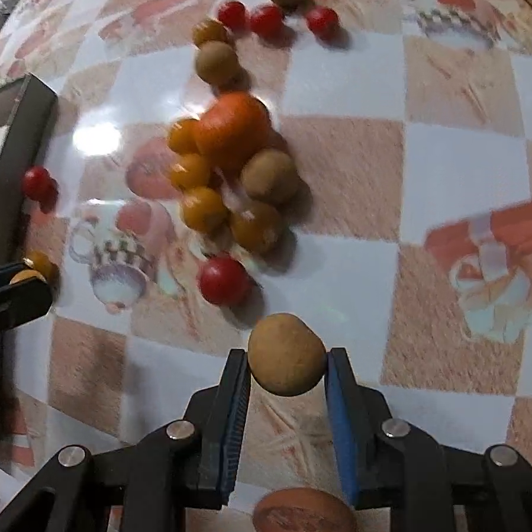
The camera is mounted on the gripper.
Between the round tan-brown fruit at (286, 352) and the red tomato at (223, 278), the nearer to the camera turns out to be the round tan-brown fruit.
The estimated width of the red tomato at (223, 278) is 0.024 m.
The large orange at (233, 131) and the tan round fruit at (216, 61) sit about 0.060 m from each other.
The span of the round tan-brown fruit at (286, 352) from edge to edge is 0.026 m.
